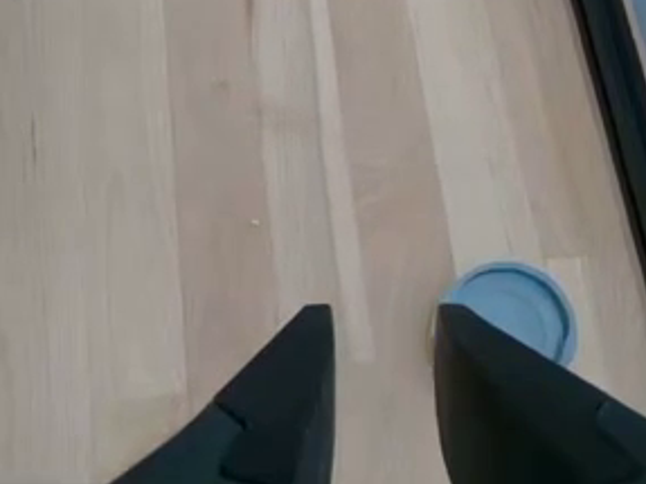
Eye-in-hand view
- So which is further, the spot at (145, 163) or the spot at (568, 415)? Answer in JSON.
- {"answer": "spot at (145, 163)"}
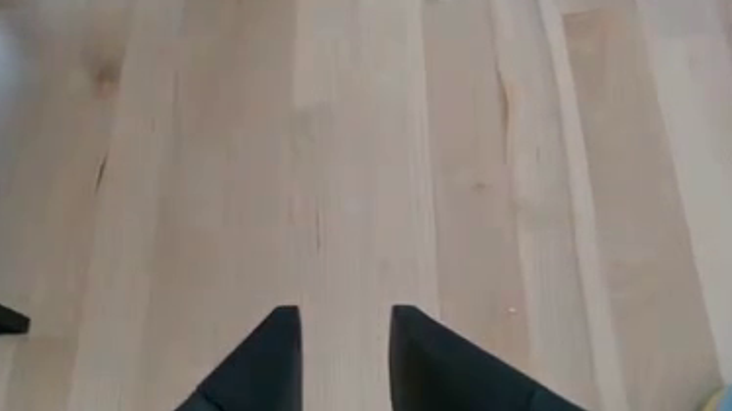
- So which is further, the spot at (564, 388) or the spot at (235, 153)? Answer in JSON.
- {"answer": "spot at (235, 153)"}
